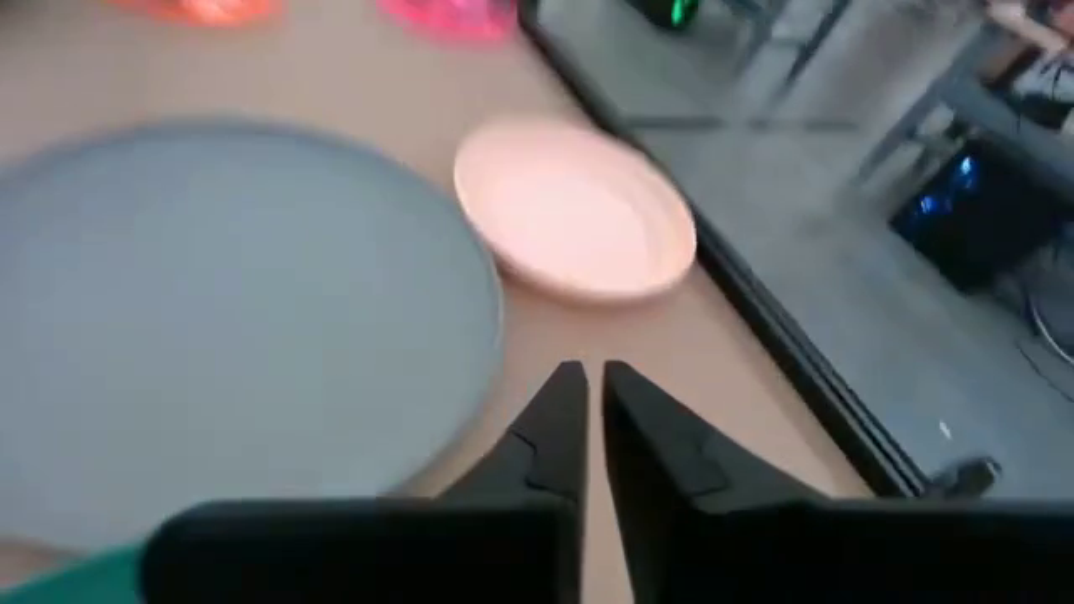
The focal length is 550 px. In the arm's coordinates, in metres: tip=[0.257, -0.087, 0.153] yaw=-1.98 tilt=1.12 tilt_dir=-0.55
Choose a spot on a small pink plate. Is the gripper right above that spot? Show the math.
Small pink plate: pixel (576, 210)
Spot straight below the gripper: (453, 599)
Offset right in the picture ≈ 0.063 m
Offset up in the picture ≈ 0.276 m
Picture right, in the arm's axes = (cos(yaw), sin(yaw)) = (cos(-1.98), sin(-1.98)) = (-0.398, -0.917)
Picture up, in the arm's axes = (-sin(yaw), cos(yaw)) = (0.917, -0.398)
Move = offset right × picture right + offset up × picture up = 0.063 × (-0.398, -0.917) + 0.276 × (0.917, -0.398) = (0.228, -0.168) m
New position = tip + move = (0.257, -0.087) + (0.228, -0.168) = (0.485, -0.255) m
Length of the move = √(0.228² + (-0.168)²) = 0.283 m
Lined up (within 0.02 m)? 0.283 ≥ 0.02, so no
